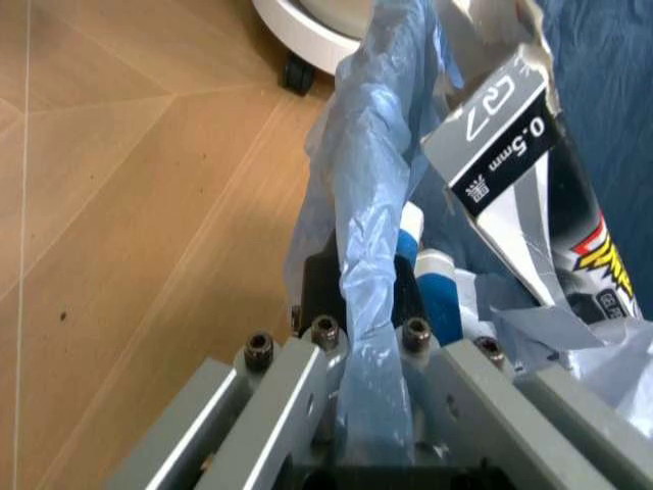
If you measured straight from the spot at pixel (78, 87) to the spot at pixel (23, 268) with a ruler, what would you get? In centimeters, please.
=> About 24 cm.
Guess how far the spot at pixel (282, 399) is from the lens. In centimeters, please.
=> About 7 cm.
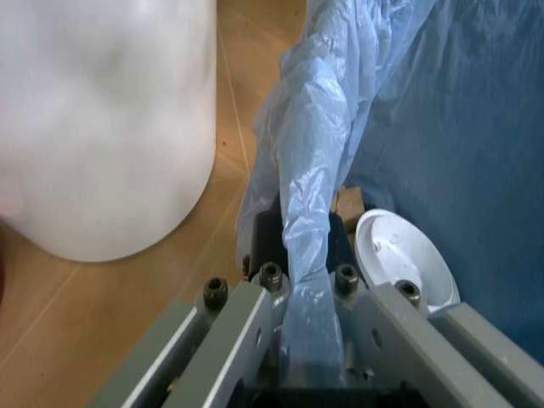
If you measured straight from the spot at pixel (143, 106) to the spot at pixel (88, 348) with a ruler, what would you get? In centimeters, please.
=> About 28 cm.
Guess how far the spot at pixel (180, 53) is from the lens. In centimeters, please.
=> About 26 cm.
